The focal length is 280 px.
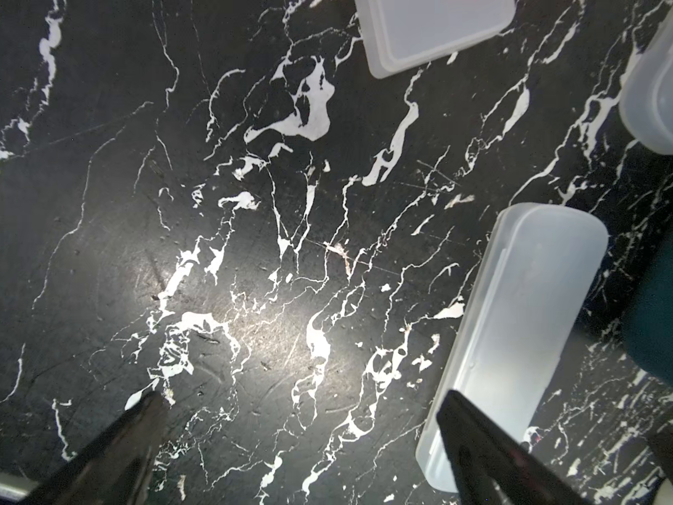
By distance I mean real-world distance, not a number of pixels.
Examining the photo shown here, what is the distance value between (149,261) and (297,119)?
11.4 cm

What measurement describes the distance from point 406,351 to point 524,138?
152 mm

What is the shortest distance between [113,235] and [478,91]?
225 millimetres

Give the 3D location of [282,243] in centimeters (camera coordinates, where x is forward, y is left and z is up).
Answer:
(17.0, 3.4, 0.5)

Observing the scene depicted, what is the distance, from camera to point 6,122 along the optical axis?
12.0 cm

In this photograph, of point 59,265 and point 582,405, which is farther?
point 582,405

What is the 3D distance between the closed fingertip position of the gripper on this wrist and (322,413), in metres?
0.129

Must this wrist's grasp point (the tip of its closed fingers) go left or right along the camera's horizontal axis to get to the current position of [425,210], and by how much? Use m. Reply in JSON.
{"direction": "right", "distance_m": 0.067}

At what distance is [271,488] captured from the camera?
0.216 m

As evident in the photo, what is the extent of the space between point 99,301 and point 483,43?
0.864 ft

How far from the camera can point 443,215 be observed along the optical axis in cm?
19.2

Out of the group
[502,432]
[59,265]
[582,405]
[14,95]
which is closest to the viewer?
[502,432]

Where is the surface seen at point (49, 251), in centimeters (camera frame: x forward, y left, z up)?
(13.8, 15.8, 0.0)

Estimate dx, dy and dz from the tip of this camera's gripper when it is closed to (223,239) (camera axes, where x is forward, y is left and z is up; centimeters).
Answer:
(6.4, 5.6, 5.6)

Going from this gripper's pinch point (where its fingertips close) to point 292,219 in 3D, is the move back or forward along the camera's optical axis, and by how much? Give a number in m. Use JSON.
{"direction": "forward", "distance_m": 0.072}

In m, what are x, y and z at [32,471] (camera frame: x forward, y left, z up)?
(0.167, 0.201, -0.136)

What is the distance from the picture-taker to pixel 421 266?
0.648 ft

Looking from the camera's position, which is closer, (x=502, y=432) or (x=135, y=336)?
(x=502, y=432)

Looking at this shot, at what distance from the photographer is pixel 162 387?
17.4cm

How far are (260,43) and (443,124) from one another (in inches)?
4.45

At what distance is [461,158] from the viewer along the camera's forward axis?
18.5cm

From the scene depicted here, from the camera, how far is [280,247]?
170 mm

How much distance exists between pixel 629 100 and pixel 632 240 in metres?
0.096

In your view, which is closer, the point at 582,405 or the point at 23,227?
the point at 23,227

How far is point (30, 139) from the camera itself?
12.4 cm

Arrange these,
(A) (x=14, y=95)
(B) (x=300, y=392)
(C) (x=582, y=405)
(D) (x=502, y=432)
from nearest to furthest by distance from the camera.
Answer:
(D) (x=502, y=432)
(A) (x=14, y=95)
(B) (x=300, y=392)
(C) (x=582, y=405)

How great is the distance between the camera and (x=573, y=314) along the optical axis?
236 millimetres
